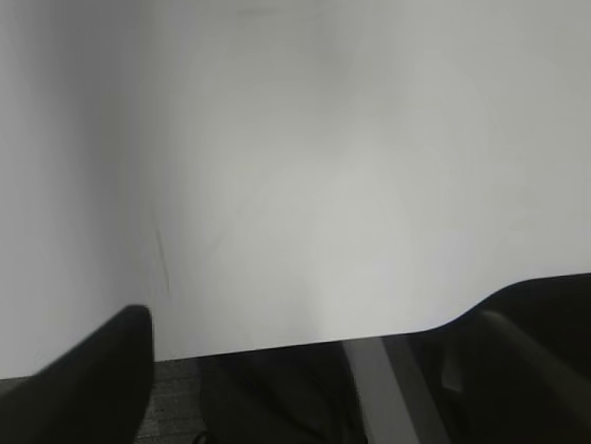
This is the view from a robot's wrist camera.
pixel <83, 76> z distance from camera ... 231 mm.
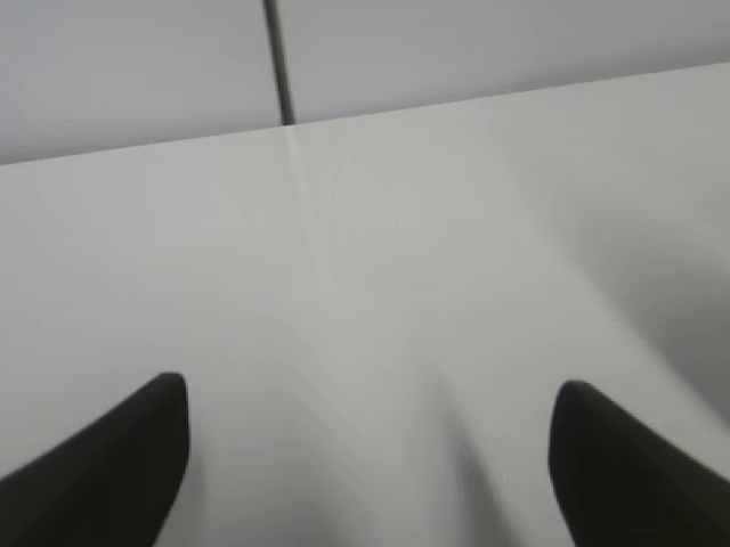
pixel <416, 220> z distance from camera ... 281 mm.
